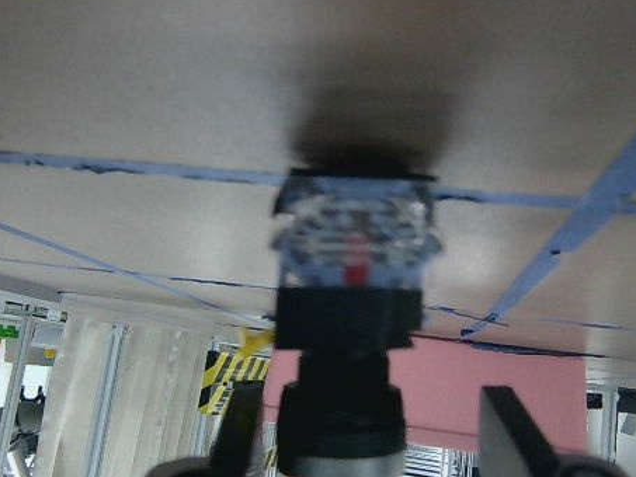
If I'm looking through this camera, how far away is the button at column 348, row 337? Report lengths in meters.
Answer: The button at column 348, row 337 sits about 0.146 m away.
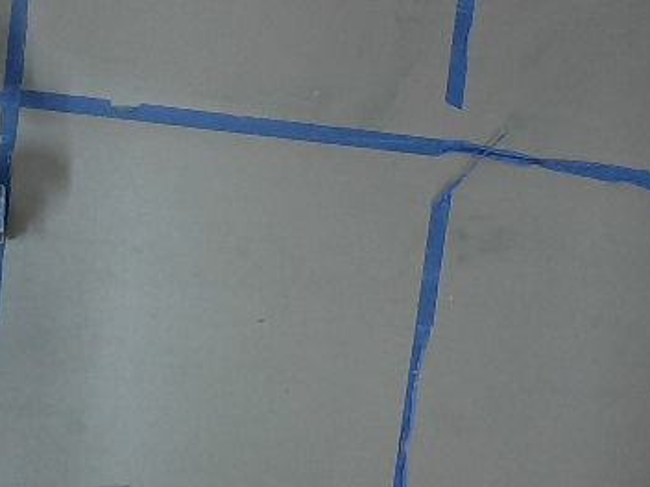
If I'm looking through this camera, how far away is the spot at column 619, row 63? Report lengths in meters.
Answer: The spot at column 619, row 63 sits about 0.473 m away.
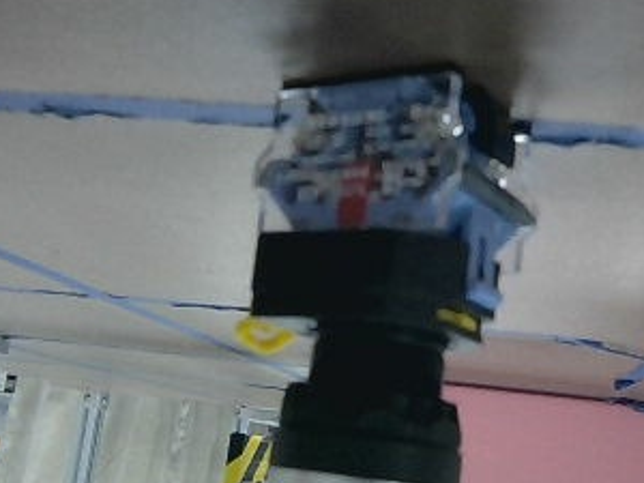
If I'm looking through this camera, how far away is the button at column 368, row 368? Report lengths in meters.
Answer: The button at column 368, row 368 sits about 0.154 m away.
